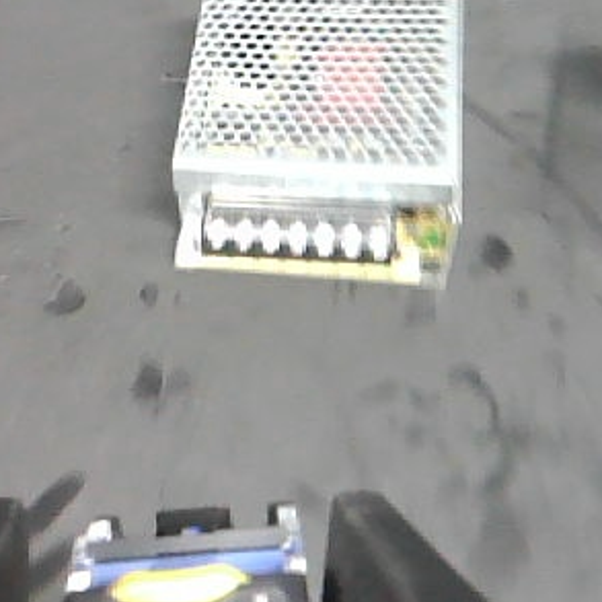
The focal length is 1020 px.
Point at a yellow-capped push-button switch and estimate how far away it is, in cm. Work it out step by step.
Location: (177, 590)
Opposite edges: (112, 596), (247, 582)
Apparent size = sqrt((247 - 112)**2 + (596 - 582)**2) = 136 px
Physical size ~ 1.3 cm
Distance = focal length * physical size / apparent size = 1020 * 1.3 / 136 = 9.8 cm
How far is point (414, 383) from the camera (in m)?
0.34
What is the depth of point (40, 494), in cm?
33.1
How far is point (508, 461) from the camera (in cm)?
32.3
